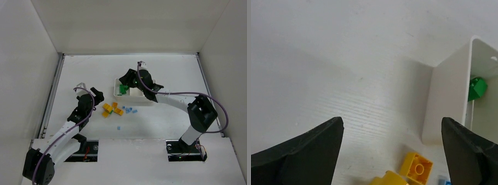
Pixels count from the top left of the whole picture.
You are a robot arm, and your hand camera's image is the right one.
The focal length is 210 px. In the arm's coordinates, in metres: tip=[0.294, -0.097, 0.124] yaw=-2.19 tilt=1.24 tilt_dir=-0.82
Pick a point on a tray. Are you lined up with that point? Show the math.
Tray: pixel (448, 98)
Where the gripper would land, going straight down: (347, 139)
Offset right in the image ≈ 0.106 m
Offset up in the image ≈ 0.048 m
Image right, in the arm's axes = (cos(yaw), sin(yaw)) = (cos(-2.19), sin(-2.19)) = (-0.580, -0.814)
Image up, in the arm's axes = (-sin(yaw), cos(yaw)) = (0.814, -0.580)
Move = offset right × image right + offset up × image up = 0.106 × (-0.580, -0.814) + 0.048 × (0.814, -0.580) = (-0.022, -0.114) m
New position = tip + move = (0.294, -0.097) + (-0.022, -0.114) = (0.272, -0.211) m
Length of the move = √((-0.022)² + (-0.114)²) = 0.116 m
Lined up (within 0.02 m)? 0.116 ≥ 0.02, so no
